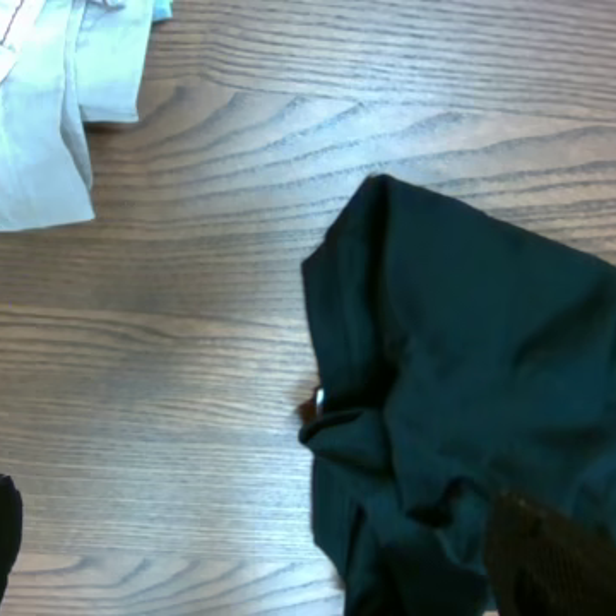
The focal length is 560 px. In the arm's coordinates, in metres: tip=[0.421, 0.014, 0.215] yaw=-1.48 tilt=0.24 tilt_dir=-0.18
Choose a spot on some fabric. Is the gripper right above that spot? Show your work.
Fabric: at (546, 377)
Going straight down, the gripper lands at: (230, 278)
Gap right in the picture ~ 0.186 m
Gap up in the picture ~ -0.056 m
Picture right, in the arm's axes = (cos(yaw), sin(yaw)) = (cos(-1.48), sin(-1.48)) = (0.091, -0.996)
Picture up, in the arm's axes = (-sin(yaw), cos(yaw)) = (0.996, 0.091)
Move = gap right * picture right + gap up * picture up = 0.186 * (0.091, -0.996) + (-0.056) * (0.996, 0.091) = (-0.039, -0.190) m
Goal = tip + move = (0.421, 0.014) + (-0.039, -0.190) = (0.382, -0.176) m
Length of the move = sqrt((-0.039)**2 + (-0.190)**2) = 0.194 m
Lined up (within 0.02 m)? 0.194 >= 0.02, so no
